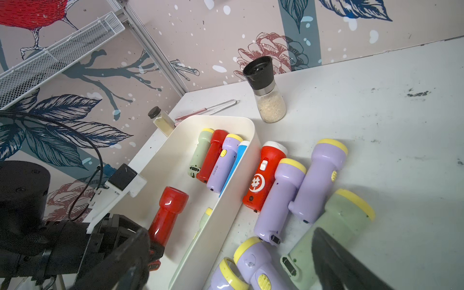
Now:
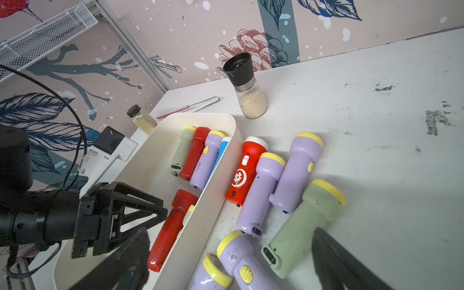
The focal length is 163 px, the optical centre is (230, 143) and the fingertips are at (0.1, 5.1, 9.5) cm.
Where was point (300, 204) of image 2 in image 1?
[322, 214]
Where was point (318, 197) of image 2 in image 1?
[343, 209]
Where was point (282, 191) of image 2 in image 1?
[303, 199]
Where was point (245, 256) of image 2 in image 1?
[263, 264]
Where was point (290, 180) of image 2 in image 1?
[311, 188]
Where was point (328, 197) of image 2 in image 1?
[354, 209]
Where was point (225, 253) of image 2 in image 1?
[242, 259]
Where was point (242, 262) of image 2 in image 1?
[260, 270]
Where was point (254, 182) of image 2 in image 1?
[272, 188]
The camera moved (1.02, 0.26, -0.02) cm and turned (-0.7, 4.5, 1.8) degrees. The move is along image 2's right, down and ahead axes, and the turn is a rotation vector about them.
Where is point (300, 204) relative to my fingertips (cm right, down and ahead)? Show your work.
In image 1: (322, 214)
Lens distortion: small
Without the rotation = (322, 214) rotated by (0.7, -4.5, -1.8) degrees = (307, 206)
Shift in x = 307 - 300 = 7 px, too small to triangulate
Depth ≈ 22.1 cm
Right of the camera ≈ 9.4 cm
Down from the camera ≈ 7.8 cm
From the fingertips = (right, down, depth) - fingertips = (9.4, 7.8, 22.1) - (0.1, 5.1, 9.5) = (9.3, 2.7, 12.6) cm
Would the fingertips close on that exact spot? no
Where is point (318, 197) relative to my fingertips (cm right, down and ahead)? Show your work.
In image 1: (343, 209)
Lens distortion: small
Without the rotation = (343, 209) rotated by (0.7, -4.5, -1.8) degrees = (326, 200)
Shift in x = 326 - 318 = 8 px, too small to triangulate
Depth ≈ 20.3 cm
Right of the camera ≈ 11.0 cm
Down from the camera ≈ 6.3 cm
From the fingertips = (right, down, depth) - fingertips = (11.0, 6.3, 20.3) - (0.1, 5.1, 9.5) = (10.9, 1.2, 10.8) cm
Would the fingertips close on that exact spot? no
